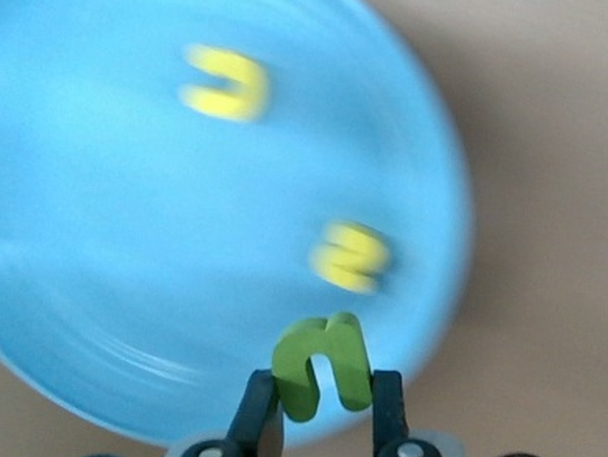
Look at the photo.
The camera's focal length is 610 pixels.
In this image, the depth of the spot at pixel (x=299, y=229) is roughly 23.1cm.
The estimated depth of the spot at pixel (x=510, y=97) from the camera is 20.7cm.
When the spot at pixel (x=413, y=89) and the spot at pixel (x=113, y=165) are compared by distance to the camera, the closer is the spot at pixel (x=413, y=89).
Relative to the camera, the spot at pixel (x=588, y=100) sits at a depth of 20.3cm.
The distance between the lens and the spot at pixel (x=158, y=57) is 21.5cm.
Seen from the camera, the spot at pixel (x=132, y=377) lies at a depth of 26.1cm.
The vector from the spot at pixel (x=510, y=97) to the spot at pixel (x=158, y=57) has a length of 12.6cm.
